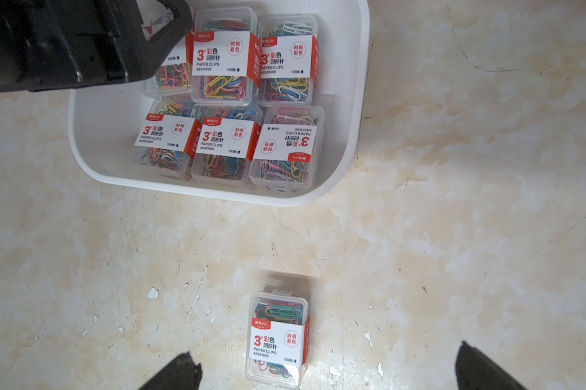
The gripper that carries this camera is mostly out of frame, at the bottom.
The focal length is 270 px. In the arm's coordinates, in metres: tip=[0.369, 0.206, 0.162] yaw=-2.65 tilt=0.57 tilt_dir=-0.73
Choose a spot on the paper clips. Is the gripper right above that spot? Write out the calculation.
Paper clips: pixel (226, 57)
Going straight down, the gripper lands at: (365, 289)
Offset right in the image: about -0.108 m
Offset up in the image: about 0.178 m
Image right, in the arm's axes = (cos(yaw), sin(yaw)) = (cos(-2.65), sin(-2.65)) = (-0.882, -0.472)
Image up, in the arm's axes = (-sin(yaw), cos(yaw)) = (0.472, -0.882)
Move = offset right * image right + offset up * image up = -0.108 * (-0.882, -0.472) + 0.178 * (0.472, -0.882) = (0.179, -0.106) m
Goal = tip + move = (0.369, 0.206) + (0.179, -0.106) = (0.548, 0.100) m
Distance to move = sqrt(0.179^2 + (-0.106)^2) = 0.208 m
Lined up (within 0.02 m)? 0.208 >= 0.02, so no
